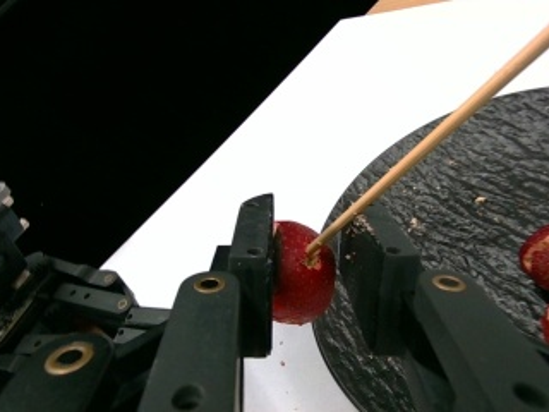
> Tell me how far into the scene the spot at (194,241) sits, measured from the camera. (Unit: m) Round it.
About 0.41 m
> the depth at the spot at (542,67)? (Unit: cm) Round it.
About 26 cm
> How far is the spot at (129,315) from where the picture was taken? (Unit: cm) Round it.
About 18 cm
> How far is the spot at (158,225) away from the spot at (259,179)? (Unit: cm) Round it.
About 17 cm
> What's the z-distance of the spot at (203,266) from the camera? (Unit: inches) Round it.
About 14 in
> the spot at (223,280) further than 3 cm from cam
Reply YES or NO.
YES
